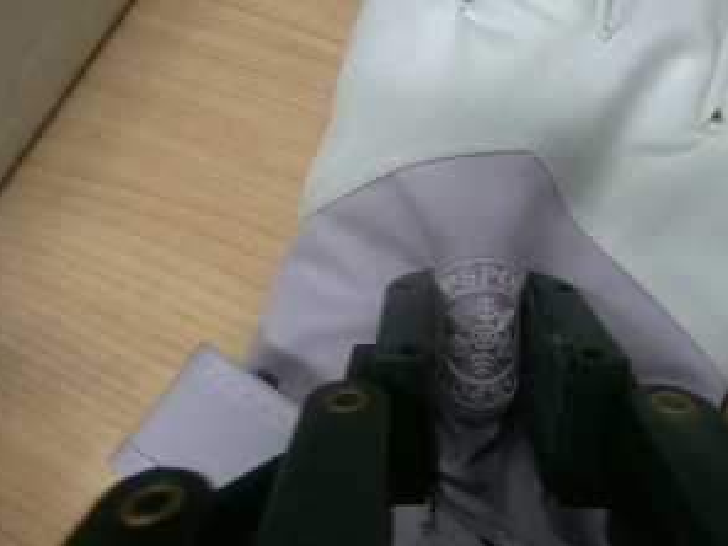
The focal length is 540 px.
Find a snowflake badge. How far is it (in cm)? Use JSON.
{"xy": [480, 281], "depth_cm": 8.8}
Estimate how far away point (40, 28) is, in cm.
21.2
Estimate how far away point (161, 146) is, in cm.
21.2
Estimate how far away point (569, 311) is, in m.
0.083
